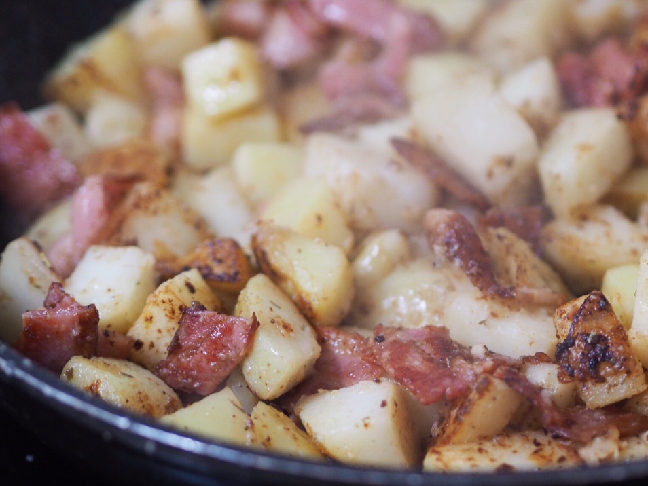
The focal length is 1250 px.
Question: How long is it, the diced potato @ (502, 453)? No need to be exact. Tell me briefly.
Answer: Somewhere around 27 mm.

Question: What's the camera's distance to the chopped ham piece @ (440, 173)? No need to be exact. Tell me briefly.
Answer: Looks like 279 mm.

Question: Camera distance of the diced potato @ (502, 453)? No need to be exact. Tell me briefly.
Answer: Looks like 221 mm.

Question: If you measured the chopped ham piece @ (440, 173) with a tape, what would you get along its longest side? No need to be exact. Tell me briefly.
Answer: around 26 mm

